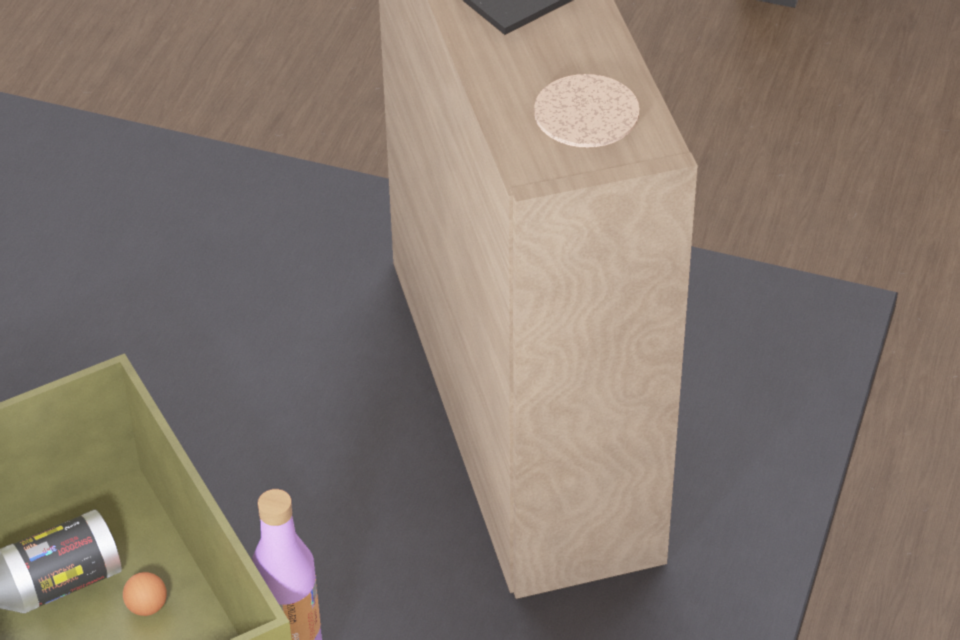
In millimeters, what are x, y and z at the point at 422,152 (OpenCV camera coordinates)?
(-57, -167, 2307)

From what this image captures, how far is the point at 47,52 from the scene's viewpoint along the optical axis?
4.199 meters

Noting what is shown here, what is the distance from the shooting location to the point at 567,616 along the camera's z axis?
90.94 inches

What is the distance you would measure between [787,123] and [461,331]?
73.46 inches

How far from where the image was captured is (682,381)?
8.281 feet

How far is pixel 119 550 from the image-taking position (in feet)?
7.774

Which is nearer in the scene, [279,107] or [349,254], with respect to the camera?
[349,254]

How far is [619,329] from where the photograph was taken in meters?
2.077

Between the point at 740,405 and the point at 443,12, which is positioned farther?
the point at 740,405

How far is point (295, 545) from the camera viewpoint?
2.155 m

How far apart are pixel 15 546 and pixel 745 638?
28.64 inches

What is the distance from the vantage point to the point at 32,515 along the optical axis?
240.2 centimetres

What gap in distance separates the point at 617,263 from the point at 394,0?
43.1 cm

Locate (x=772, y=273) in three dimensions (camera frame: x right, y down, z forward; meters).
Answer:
(0.333, -0.053, 2.636)

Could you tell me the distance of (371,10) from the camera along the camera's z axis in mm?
4271

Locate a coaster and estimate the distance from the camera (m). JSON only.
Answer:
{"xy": [586, 110], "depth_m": 1.999}

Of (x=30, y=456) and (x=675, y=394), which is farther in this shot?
(x=30, y=456)

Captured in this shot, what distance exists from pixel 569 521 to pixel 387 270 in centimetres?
50.1
